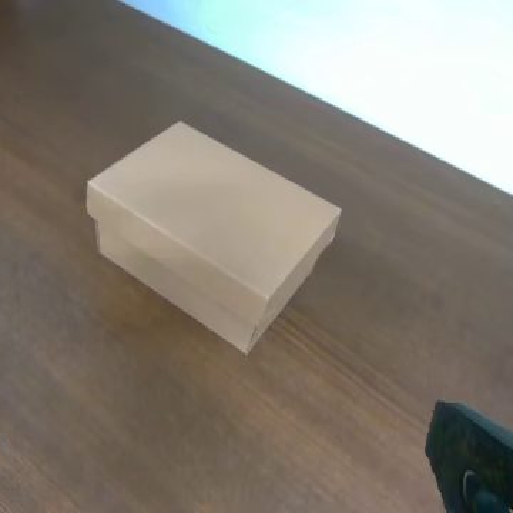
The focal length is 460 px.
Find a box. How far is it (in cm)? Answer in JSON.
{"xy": [218, 232], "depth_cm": 40.1}
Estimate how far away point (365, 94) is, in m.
0.708
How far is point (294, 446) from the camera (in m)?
0.393
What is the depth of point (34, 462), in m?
0.360
